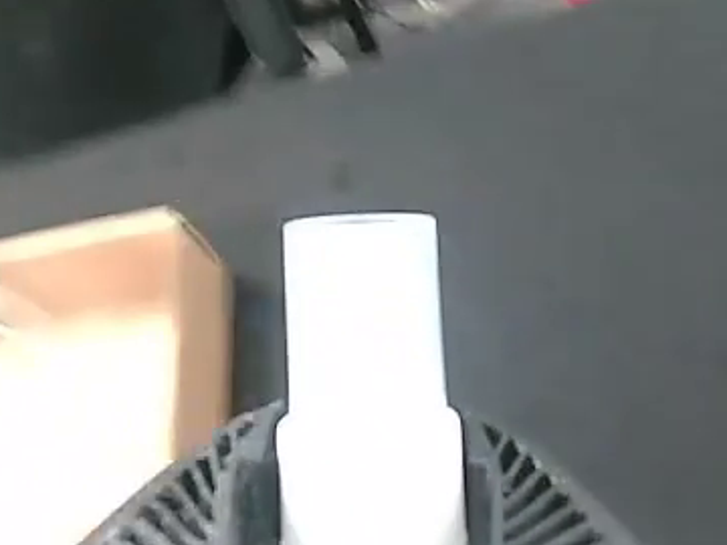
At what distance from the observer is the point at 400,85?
43.0cm

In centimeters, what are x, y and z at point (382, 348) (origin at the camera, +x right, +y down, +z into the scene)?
(0.3, 1.0, 12.1)

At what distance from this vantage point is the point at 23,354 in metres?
0.441

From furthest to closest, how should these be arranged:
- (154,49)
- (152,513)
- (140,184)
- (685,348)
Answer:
(154,49) → (140,184) → (685,348) → (152,513)

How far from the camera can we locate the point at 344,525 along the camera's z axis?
0.394ft

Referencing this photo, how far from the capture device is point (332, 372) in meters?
0.121

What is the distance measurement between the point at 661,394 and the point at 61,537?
25.3cm

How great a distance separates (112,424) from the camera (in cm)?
40.6

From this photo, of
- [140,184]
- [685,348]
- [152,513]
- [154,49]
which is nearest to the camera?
[152,513]

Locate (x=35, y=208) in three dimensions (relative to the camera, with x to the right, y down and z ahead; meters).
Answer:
(-0.171, -0.033, 0.491)

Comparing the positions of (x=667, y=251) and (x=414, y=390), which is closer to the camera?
(x=414, y=390)

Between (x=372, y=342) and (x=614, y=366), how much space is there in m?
0.234

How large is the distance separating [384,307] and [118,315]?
32.7cm

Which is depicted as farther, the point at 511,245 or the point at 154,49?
the point at 154,49

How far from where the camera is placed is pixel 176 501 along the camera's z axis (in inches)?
4.48

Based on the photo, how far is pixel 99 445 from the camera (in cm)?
40.3

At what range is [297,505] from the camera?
0.403ft

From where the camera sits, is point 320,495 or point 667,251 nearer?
point 320,495

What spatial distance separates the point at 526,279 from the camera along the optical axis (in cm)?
36.1

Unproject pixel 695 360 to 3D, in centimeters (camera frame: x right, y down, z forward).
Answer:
(12.1, 3.2, 32.4)

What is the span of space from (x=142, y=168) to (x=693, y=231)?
0.272m

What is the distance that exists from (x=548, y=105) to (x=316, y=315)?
296 mm

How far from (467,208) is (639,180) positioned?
0.235ft
